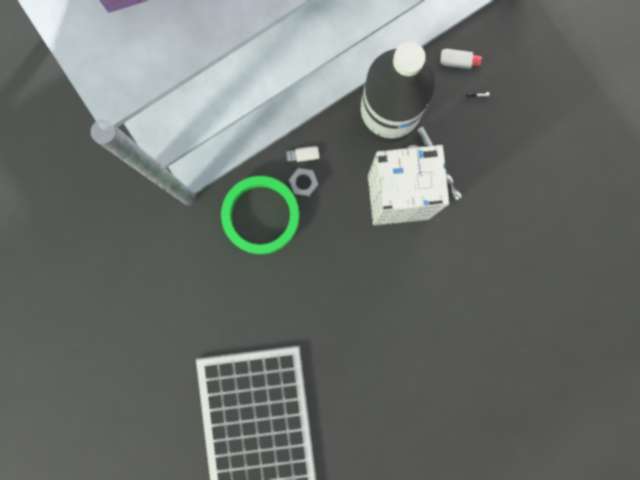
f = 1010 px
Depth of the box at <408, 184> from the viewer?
1.08 m

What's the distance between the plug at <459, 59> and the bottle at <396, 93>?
0.25 m

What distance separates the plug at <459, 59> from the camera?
1.29 m

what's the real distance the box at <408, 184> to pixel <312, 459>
0.39 m

